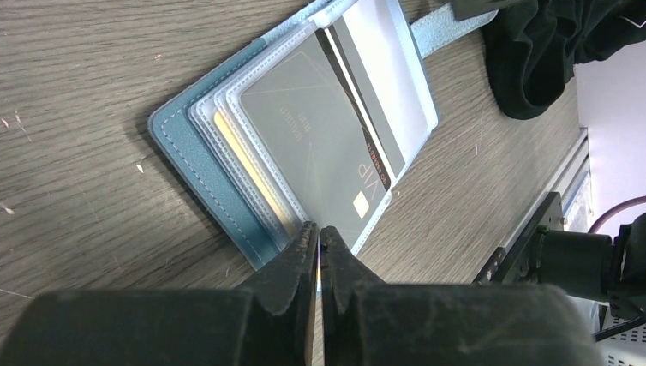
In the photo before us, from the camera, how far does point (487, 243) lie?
1.025 ft

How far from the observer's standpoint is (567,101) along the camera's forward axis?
1.606 feet

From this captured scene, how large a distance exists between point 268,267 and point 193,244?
0.149 ft

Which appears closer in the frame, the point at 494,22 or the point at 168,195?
the point at 168,195

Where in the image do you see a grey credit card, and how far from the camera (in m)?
(320, 143), 0.152 m

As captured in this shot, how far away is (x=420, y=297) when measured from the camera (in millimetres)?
34

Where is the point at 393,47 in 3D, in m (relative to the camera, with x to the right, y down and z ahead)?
(0.037, -0.071, 0.195)

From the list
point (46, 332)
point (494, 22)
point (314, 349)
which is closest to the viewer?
point (46, 332)

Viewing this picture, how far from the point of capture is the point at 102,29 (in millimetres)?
109

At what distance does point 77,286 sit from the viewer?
10.6cm

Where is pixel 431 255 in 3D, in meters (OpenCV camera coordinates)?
(0.072, 0.048, 0.246)

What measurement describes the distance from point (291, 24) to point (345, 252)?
0.328 ft

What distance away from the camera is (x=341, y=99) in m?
0.163

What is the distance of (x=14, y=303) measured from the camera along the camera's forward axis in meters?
0.096

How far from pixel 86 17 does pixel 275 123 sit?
0.064 meters

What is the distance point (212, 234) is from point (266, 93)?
0.055 m

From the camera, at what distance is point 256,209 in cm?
13.4

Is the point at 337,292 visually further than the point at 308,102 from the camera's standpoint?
No
